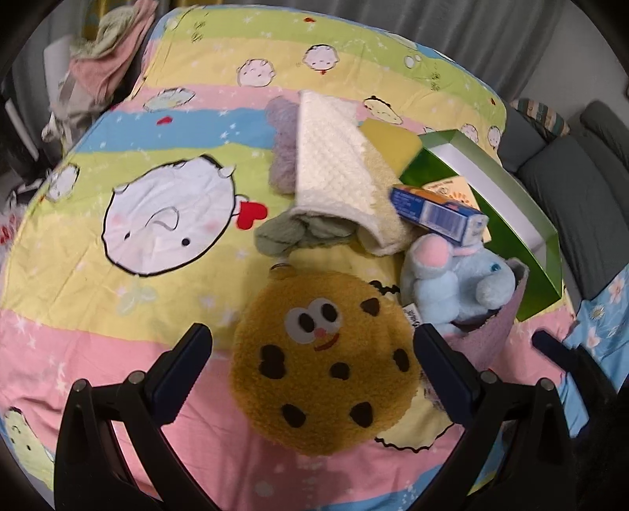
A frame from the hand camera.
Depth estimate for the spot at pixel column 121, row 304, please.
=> It's 0.140 meters away.
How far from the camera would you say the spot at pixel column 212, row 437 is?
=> 0.112 meters or so.
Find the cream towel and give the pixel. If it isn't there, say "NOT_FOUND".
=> column 330, row 169
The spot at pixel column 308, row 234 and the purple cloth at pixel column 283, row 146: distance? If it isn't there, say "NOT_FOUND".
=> My estimate is 0.077 meters.
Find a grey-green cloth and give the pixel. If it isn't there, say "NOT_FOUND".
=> column 291, row 232
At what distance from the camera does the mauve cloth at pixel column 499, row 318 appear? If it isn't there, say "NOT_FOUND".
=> Around 0.134 meters.
